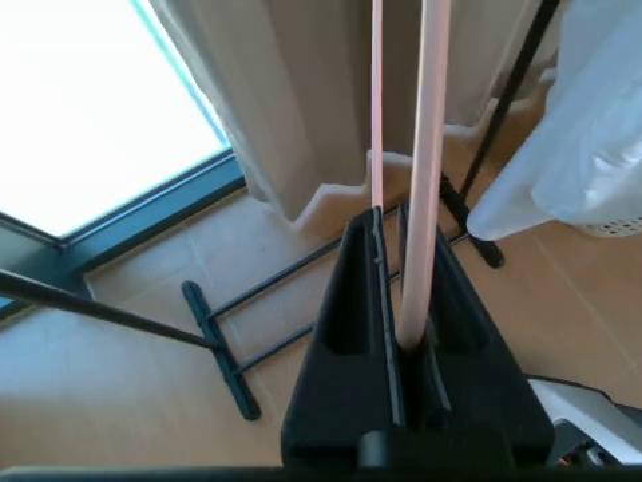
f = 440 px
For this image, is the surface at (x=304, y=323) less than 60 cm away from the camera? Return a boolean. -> false
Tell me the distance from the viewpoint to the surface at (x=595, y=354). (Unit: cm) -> approximately 103.9 cm
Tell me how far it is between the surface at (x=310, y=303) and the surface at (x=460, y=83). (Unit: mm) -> approximately 673 mm
